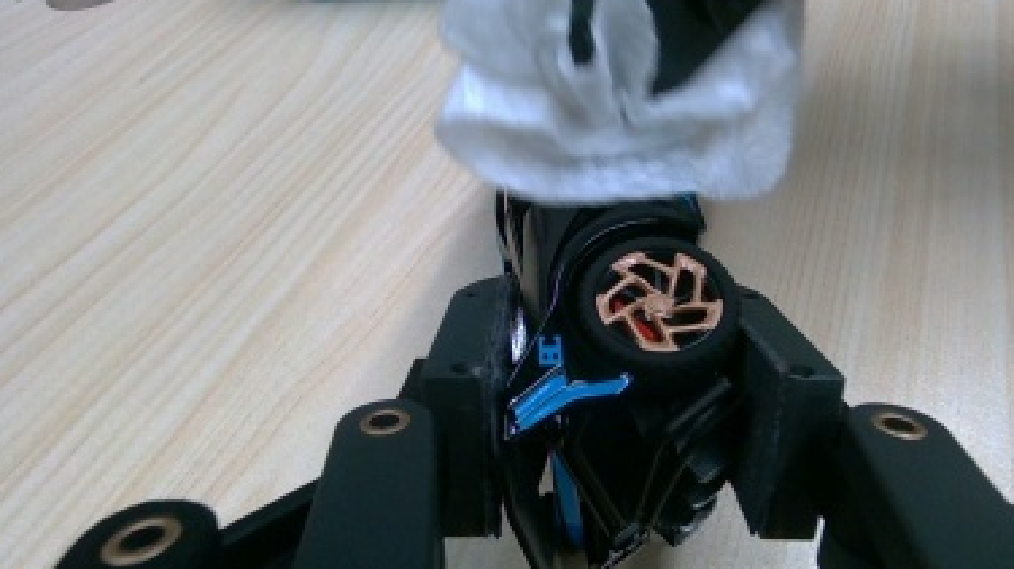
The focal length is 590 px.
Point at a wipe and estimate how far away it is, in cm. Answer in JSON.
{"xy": [559, 128], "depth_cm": 8.7}
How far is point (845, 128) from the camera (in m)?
0.193
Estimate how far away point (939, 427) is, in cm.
6.7
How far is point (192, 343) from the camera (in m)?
0.161
